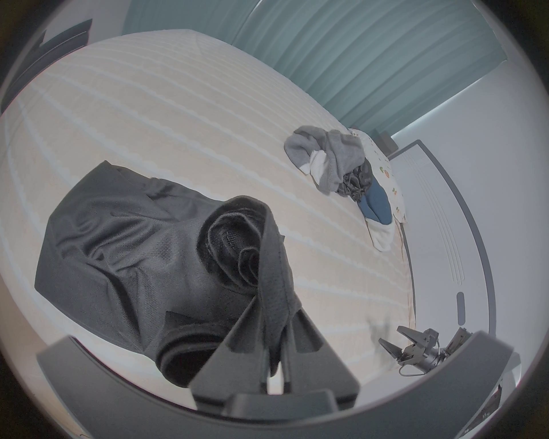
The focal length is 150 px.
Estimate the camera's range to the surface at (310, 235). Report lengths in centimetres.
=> Close to 28.7 centimetres.
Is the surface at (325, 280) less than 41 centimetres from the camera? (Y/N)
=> Y.
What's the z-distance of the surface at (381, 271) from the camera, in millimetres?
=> 421 millimetres or so.
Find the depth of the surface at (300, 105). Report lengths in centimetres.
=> It's roughly 61.1 centimetres from the lens.
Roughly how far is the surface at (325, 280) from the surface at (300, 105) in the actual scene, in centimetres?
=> The distance is about 76.4 centimetres.
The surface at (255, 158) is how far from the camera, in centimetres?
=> Depth: 28.1 centimetres.
